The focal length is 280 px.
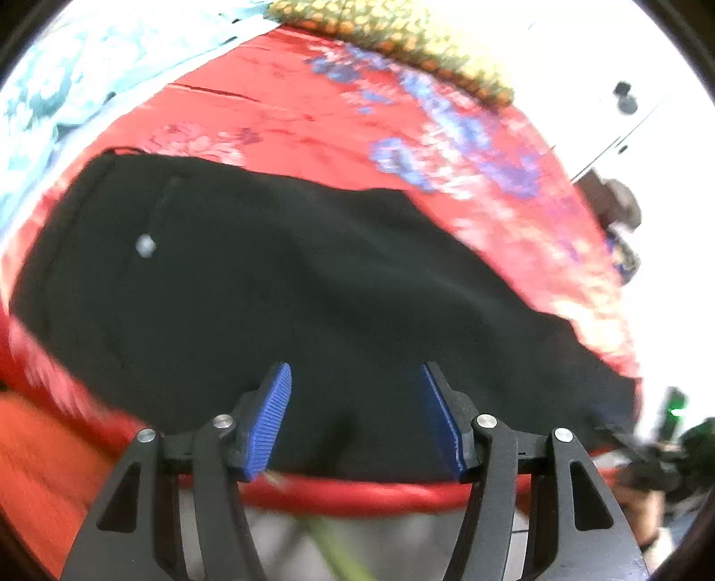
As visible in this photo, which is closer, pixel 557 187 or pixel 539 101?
pixel 557 187

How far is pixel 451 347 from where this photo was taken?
0.701 ft

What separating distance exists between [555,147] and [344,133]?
326.2 cm

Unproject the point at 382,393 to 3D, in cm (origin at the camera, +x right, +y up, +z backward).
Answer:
(1.9, -6.7, -18.1)

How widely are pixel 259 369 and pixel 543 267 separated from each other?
1.455ft

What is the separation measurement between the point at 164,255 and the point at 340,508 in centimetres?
20.7

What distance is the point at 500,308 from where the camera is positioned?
25.4cm

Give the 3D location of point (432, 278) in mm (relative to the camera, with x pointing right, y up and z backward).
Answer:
(68, 14, -232)

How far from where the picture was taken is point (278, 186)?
0.195 metres

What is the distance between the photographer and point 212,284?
155mm

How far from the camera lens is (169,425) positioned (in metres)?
0.121

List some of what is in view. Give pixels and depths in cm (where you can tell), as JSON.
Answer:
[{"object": "red flowered cover", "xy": [312, 116], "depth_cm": 33.0}, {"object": "white button", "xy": [145, 246], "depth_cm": 13.4}, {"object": "light blue patterned cloth", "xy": [67, 80]}]

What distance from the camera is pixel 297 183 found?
0.211 metres

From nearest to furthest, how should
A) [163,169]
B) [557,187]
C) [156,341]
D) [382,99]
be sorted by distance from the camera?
[156,341], [163,169], [382,99], [557,187]

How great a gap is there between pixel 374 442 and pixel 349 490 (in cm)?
4.0

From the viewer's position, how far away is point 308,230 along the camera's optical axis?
19.9 cm

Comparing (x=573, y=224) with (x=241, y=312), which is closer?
(x=241, y=312)

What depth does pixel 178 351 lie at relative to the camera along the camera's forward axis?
135mm
